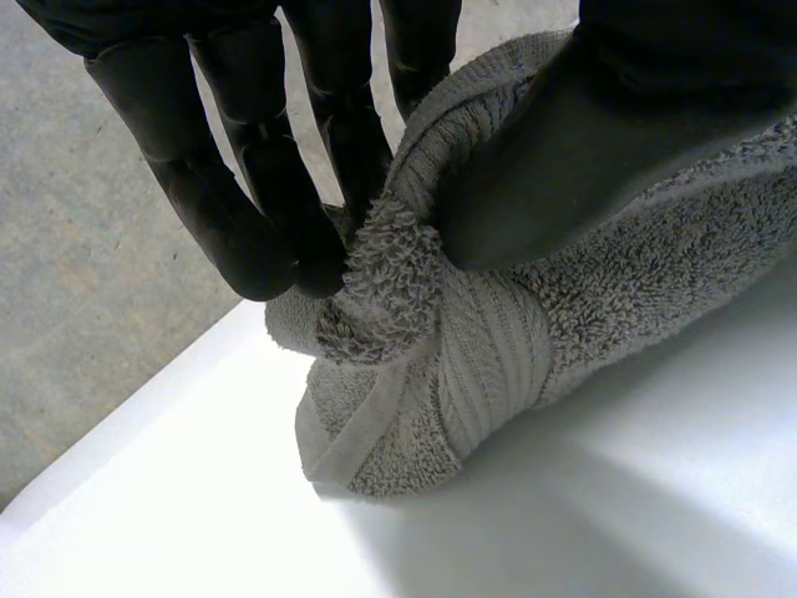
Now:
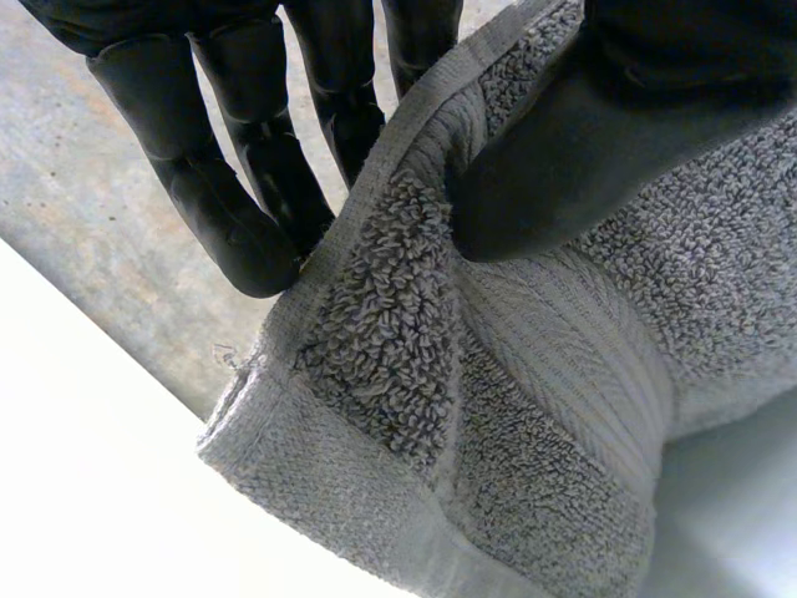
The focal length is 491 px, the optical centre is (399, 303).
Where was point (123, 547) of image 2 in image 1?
out of view
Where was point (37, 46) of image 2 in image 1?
out of view
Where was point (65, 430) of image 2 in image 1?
out of view
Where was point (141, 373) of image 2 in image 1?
out of view
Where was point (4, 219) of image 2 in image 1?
out of view
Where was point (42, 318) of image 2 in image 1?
out of view
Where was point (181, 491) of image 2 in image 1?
out of view
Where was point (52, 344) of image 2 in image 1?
out of view
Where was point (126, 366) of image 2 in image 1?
out of view
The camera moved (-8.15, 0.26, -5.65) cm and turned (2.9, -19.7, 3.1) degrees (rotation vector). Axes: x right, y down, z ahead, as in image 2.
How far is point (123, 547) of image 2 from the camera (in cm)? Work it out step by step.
Same point in image 1: out of view, so can't triangulate
Depth ~ 62.8 cm
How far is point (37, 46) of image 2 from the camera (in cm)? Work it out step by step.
Same point in image 1: out of view, so can't triangulate
Depth ~ 63.7 cm
